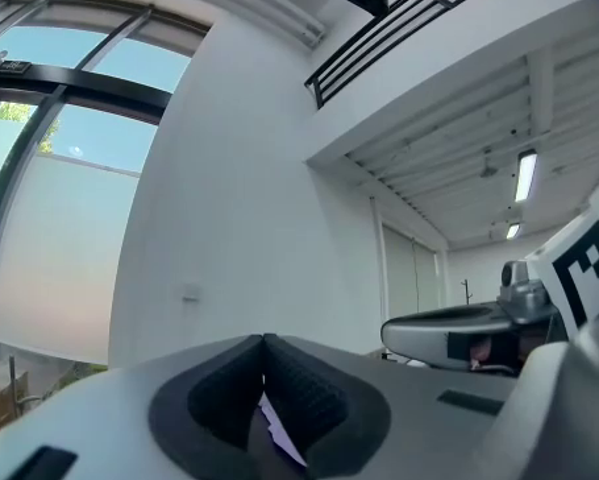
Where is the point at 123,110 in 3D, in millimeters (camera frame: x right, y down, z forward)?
(-1265, -1002, 949)

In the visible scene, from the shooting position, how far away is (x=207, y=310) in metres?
0.891

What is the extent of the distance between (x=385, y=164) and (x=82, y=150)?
2.774 metres

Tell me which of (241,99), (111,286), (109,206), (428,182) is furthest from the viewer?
(428,182)

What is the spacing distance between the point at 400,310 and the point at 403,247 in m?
1.055

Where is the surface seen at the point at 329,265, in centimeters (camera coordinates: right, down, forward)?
(24.2, 20.3, 158.5)

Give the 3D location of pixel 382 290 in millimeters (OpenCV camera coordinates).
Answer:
(904, 539, 2102)

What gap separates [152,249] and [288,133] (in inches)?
57.15

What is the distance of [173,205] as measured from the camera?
2.861ft

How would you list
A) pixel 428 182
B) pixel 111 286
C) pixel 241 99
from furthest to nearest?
1. pixel 428 182
2. pixel 241 99
3. pixel 111 286

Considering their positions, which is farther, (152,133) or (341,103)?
(341,103)

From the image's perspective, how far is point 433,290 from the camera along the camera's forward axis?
13.402ft

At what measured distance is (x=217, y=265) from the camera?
3.213ft

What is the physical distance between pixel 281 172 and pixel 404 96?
987mm

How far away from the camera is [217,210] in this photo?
1041mm

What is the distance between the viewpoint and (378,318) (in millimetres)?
1968

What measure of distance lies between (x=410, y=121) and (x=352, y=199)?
0.918 m

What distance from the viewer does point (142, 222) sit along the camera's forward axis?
75.2 centimetres

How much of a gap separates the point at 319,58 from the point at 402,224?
8.968ft

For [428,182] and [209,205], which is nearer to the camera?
[209,205]

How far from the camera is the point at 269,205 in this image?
1303mm

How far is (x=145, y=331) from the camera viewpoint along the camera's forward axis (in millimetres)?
668

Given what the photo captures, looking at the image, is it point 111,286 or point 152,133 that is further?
point 152,133
